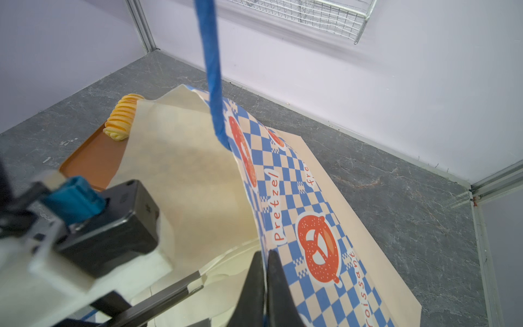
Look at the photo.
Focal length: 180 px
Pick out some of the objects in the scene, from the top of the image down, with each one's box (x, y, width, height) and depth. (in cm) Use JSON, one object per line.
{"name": "yellow bread roll", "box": [103, 93, 42, 48], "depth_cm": 44.7}
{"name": "orange tray", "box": [59, 125, 69, 66], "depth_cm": 43.6}

